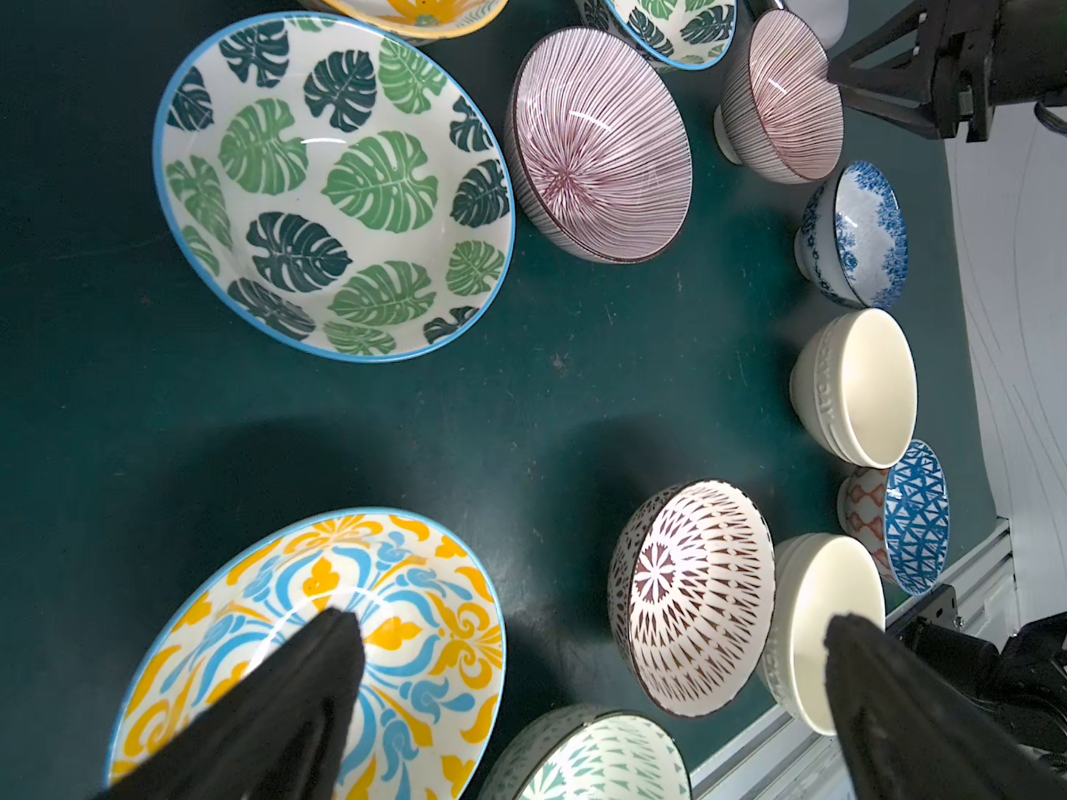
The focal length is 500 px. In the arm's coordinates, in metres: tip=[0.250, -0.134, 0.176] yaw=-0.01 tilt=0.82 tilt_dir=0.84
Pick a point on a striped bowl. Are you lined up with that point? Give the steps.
Striped bowl: at (593, 130)
Spot straight below the gripper: (421, 534)
Offset right in the picture ≈ 0.096 m
Offset up in the picture ≈ 0.194 m
Picture right, in the arm's axes = (cos(yaw), sin(yaw)) = (cos(-0.01), sin(-0.01)) = (1.000, -0.010)
Picture up, in the arm's axes = (-sin(yaw), cos(yaw)) = (0.010, 1.000)
Move = offset right * picture right + offset up * picture up = 0.096 * (1.000, -0.010) + 0.194 * (0.010, 1.000) = (0.098, 0.193) m
Goal = tip + move = (0.250, -0.134) + (0.098, 0.193) = (0.348, 0.059) m
Length of the move = sqrt(0.098^2 + 0.193^2) = 0.216 m
Lined up (within 0.02 m)? 0.216 >= 0.02, so no
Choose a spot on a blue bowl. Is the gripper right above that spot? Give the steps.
Blue bowl: at (863, 265)
Spot straight below the gripper: (421, 534)
Offset right in the picture ≈ 0.370 m
Offset up in the picture ≈ 0.164 m
Picture right, in the arm's axes = (cos(yaw), sin(yaw)) = (cos(-0.01), sin(-0.01)) = (1.000, -0.010)
Picture up, in the arm's axes = (-sin(yaw), cos(yaw)) = (0.010, 1.000)
Move = offset right * picture right + offset up * picture up = 0.370 * (1.000, -0.010) + 0.164 * (0.010, 1.000) = (0.372, 0.160) m
Goal = tip + move = (0.250, -0.134) + (0.372, 0.160) = (0.622, 0.026) m
Length of the move = sqrt(0.372^2 + 0.160^2) = 0.405 m
Lined up (within 0.02 m)? 0.405 >= 0.02, so no
